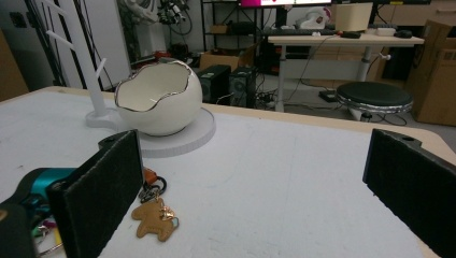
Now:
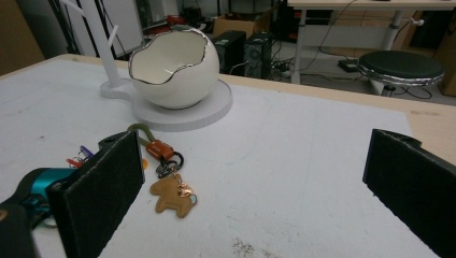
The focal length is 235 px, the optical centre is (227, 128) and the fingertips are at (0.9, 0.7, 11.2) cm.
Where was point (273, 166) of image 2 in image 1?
[255, 187]
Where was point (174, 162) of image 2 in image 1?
[157, 187]
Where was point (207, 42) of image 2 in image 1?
[190, 72]
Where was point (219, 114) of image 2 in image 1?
[203, 140]
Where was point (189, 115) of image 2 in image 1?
[173, 141]
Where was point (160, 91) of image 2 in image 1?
[145, 119]
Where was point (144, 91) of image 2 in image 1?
[129, 119]
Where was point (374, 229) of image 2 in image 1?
[352, 244]
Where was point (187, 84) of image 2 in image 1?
[171, 111]
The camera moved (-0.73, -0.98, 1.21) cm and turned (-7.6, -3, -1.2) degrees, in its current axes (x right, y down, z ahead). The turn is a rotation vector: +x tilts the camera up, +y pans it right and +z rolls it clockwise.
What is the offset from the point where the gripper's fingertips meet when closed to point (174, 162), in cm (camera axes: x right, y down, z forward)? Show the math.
In image 1: (157, 187)
Lens distortion: small
With the camera's turn undone = (157, 187) rotated by (7.6, 3, 1.2) degrees = (171, 153)
Shift in y = 153 − 162 = -9 px, too small to triangulate
Estimated depth ≈ 27.7 cm
Right of the camera = (x − centre x) × depth ÷ focal length = (174 − 227) × 27.7 ÷ 235 = -6.2 cm
Down from the camera = (y − centre y) × depth ÷ focal length = (162 − 128) × 27.7 ÷ 235 = 4.0 cm
From the fingertips = (right, down, depth) − fingertips = (-6.2, 4.0, 27.7) − (0.9, 0.7, 11.2) = (-7.1, 3.3, 16.5) cm
Between the fingers? no
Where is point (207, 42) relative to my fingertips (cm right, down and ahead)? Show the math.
In image 1: (190, 72)
Lens distortion: small
With the camera's turn undone = (190, 72) rotated by (7.6, 3, 1.2) degrees = (203, 38)
Shift in x = 203 − 207 = -4 px, too small to triangulate
Estimated depth ≈ 33.2 cm
Right of the camera ≈ -3.0 cm
Down from the camera ≈ -12.2 cm
From the fingertips = (right, down, depth) − fingertips = (-3.0, -12.2, 33.2) − (0.9, 0.7, 11.2) = (-3.9, -12.9, 22.0) cm
Between the fingers? no
